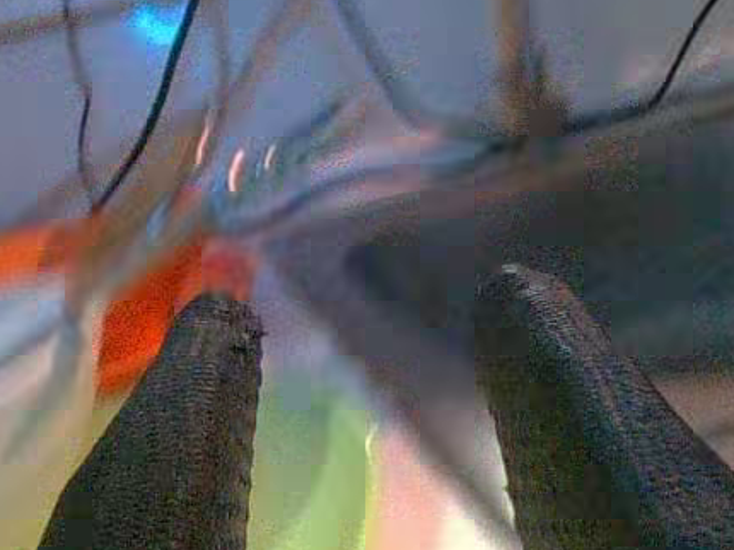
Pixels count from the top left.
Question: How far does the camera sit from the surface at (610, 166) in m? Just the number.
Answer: 0.523

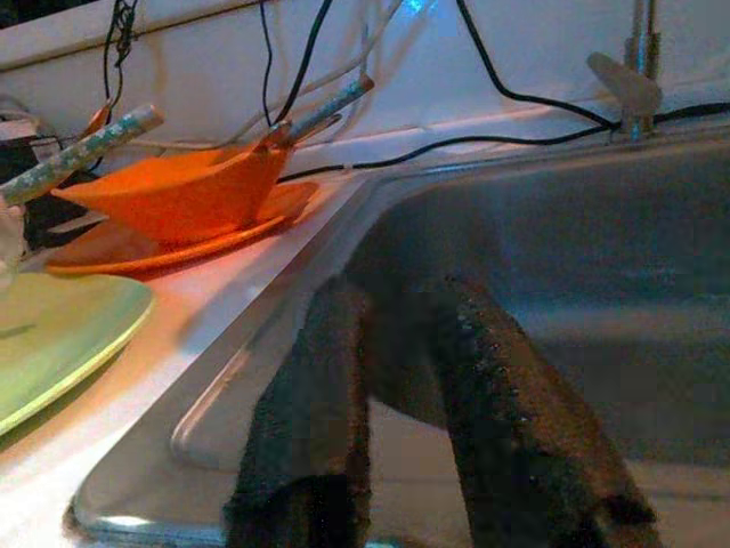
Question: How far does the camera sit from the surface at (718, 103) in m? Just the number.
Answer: 0.397

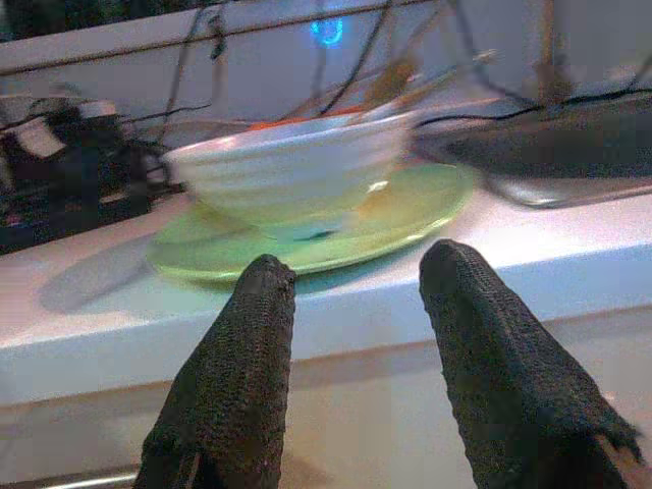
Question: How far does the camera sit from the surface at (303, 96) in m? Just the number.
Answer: 0.624

